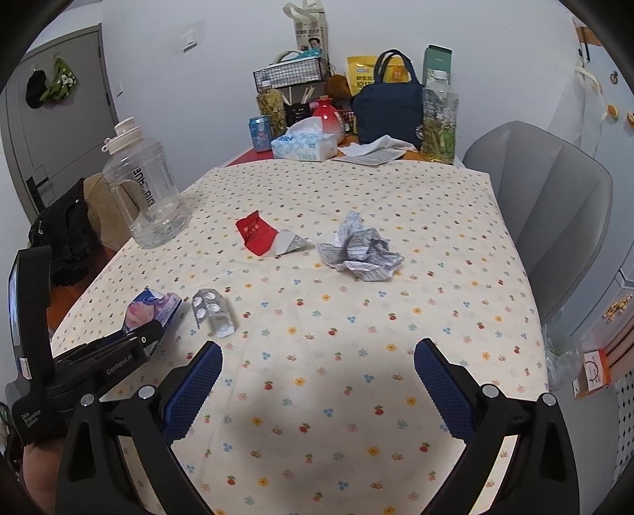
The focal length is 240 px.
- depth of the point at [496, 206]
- Roughly 34.7 cm.
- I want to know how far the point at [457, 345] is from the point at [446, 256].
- Straight line: 11.6 cm.
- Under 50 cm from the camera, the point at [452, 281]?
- yes
